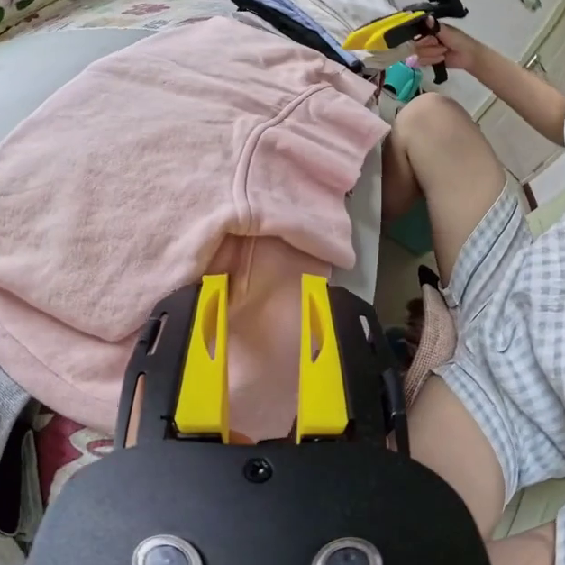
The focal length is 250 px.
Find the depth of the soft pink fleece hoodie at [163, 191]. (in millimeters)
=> 261
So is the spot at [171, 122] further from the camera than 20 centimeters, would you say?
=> yes
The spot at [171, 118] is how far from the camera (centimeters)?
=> 30.3
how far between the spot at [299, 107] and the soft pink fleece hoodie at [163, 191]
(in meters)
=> 0.294
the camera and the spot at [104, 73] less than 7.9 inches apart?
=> no
